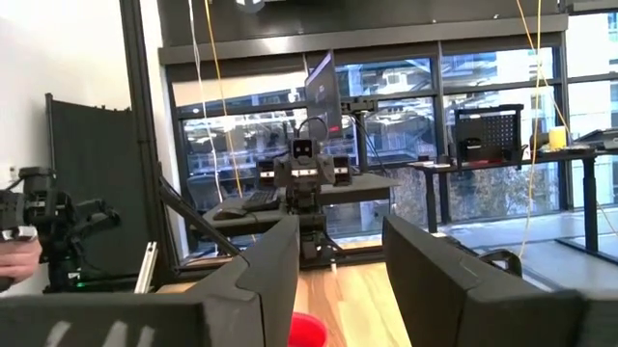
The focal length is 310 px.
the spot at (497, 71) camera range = 353 centimeters
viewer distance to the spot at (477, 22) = 344 centimeters
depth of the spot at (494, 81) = 353 centimeters
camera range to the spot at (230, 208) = 120 centimeters
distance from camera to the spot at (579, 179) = 355 centimeters
